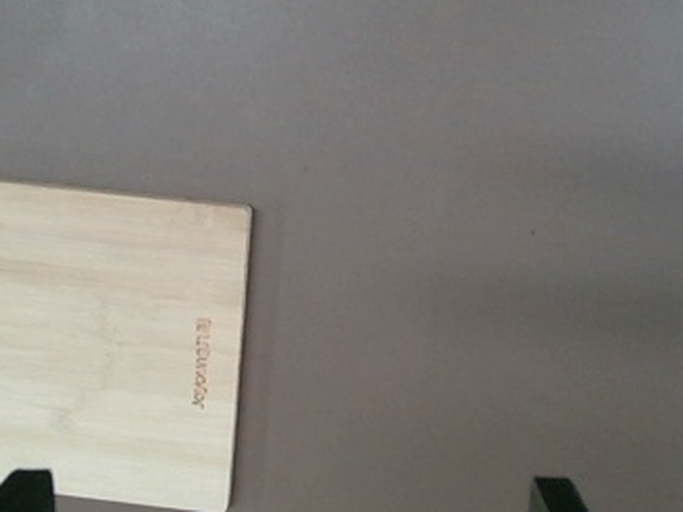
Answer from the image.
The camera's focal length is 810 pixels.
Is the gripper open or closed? Open
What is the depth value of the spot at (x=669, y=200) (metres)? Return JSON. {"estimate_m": 0.567}
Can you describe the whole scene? A pale wooden board with reddish-brown lettering near one edge lies on a plain grey-brown surface, partly cut off by the left side of the photo. Two dark gripper fingertips show at the bottom edge. The rest of the surface is mostly bare, apart from a few tiny specks.
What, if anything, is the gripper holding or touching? The gripper doesn't appear to be holding anything, though its left fingertip overlaps the corner area of a pale wooden board in the view.
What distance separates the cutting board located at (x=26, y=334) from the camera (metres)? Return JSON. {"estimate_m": 0.597}
